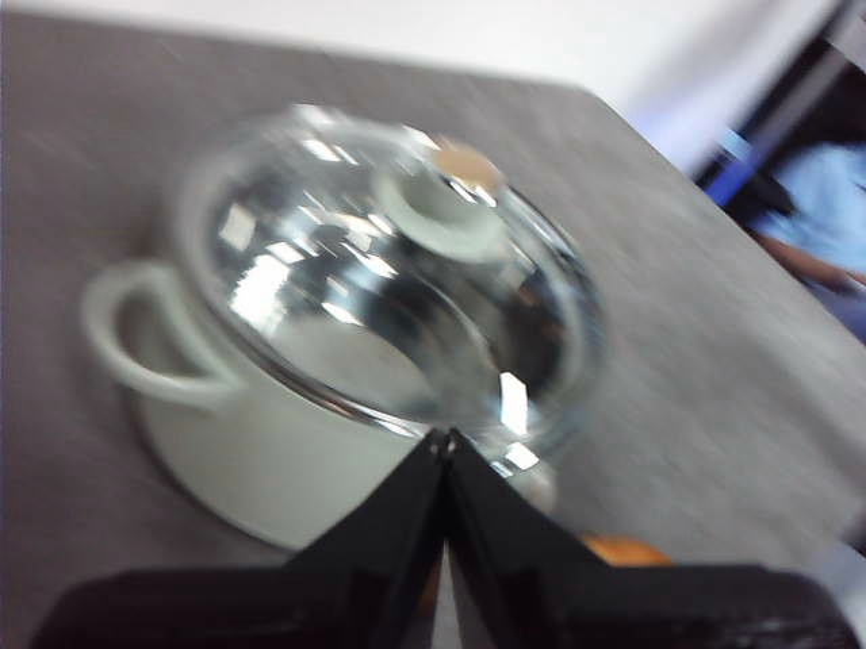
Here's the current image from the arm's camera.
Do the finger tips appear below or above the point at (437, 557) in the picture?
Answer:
above
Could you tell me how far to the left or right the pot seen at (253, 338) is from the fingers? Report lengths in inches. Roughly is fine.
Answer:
left 3 in
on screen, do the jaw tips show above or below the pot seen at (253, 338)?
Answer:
below
